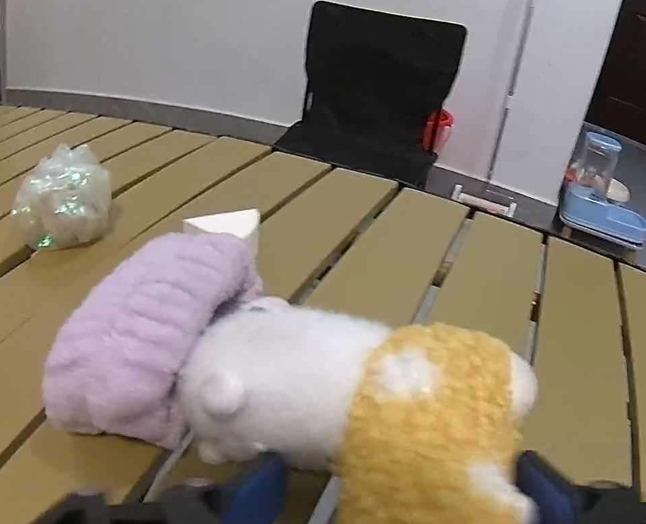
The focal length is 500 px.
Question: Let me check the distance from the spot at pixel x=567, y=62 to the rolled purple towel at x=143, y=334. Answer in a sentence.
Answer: That's roughly 1.479 metres.

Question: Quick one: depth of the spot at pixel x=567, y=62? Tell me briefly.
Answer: About 1.269 metres from the camera.

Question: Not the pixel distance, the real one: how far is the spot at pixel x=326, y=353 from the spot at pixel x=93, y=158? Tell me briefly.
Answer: About 0.232 metres apart.

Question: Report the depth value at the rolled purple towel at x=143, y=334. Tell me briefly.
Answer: Roughly 0.157 metres from the viewpoint.

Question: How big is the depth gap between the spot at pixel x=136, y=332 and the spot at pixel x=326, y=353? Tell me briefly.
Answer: 0.025 metres.

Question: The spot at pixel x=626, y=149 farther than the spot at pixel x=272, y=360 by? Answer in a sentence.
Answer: The spot at pixel x=626, y=149 is 2.769 metres farther back.

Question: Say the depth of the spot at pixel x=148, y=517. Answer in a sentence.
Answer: It's 0.080 metres away.

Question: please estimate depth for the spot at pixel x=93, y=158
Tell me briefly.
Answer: 0.288 metres.

